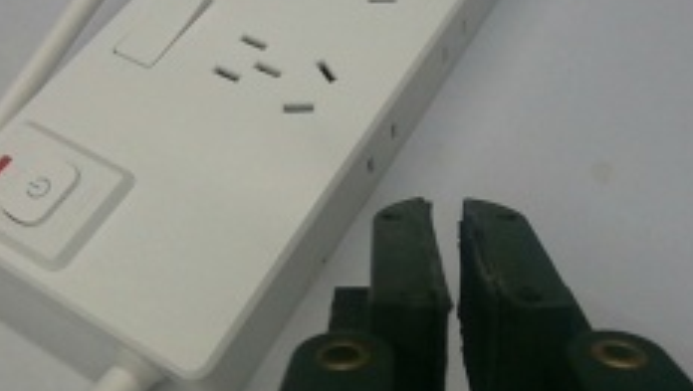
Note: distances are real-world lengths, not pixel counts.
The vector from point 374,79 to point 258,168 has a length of 3.9 cm.
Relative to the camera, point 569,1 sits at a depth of 21.3 cm.
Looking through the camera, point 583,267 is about 16.6 cm away.
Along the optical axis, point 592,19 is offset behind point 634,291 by 4.7 cm.
